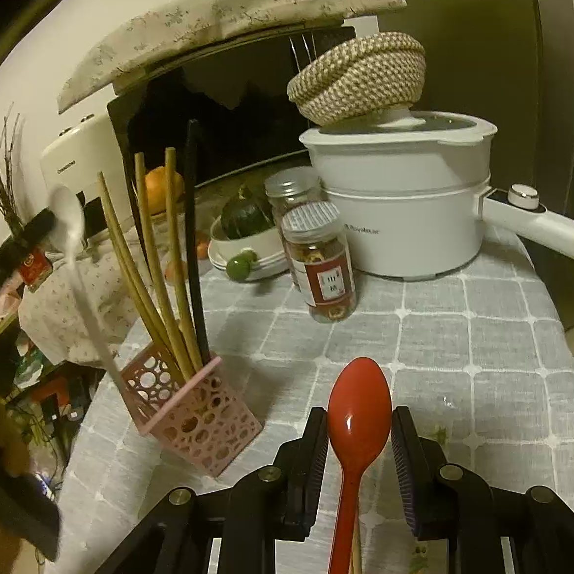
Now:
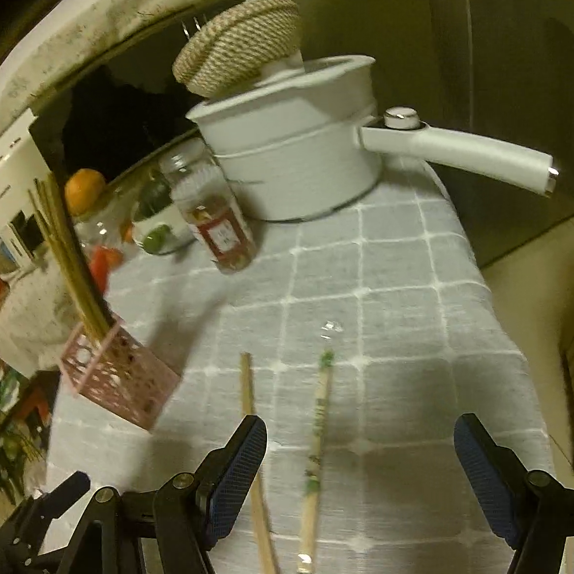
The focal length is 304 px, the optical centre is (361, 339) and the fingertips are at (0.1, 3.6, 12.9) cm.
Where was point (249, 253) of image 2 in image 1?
[350, 304]
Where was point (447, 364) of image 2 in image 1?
[550, 450]
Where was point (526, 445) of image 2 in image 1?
out of view
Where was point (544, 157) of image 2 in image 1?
out of view
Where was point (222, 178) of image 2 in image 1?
[340, 220]
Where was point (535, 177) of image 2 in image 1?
out of view
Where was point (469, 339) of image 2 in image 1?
[569, 427]
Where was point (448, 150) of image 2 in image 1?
[562, 237]
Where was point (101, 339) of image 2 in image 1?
[190, 375]
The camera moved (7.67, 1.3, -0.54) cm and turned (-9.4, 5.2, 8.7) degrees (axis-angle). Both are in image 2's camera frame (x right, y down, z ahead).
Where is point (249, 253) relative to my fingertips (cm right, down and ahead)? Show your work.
Same point in image 1: (350, 304)
Lens distortion: too large to triangulate
Depth ≈ 32.0 cm
Right of the camera ≈ -12.8 cm
Down from the camera ≈ -9.9 cm
From the fingertips = (right, down, depth) − fingertips = (-12.8, -9.9, 32.0) − (0.1, 3.6, 12.9) = (-12.9, -13.5, 19.1) cm
Would closing now pinch that exact spot? no
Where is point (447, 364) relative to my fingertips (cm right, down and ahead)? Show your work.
Same point in image 1: (550, 450)
Lens distortion: too large to triangulate
Depth ≈ 22.8 cm
Right of the camera ≈ 6.6 cm
Down from the camera ≈ 1.9 cm
From the fingertips = (right, down, depth) − fingertips = (6.6, 1.9, 22.8) − (0.1, 3.6, 12.9) = (6.5, -1.7, 9.9) cm
Would closing now pinch that exact spot? no
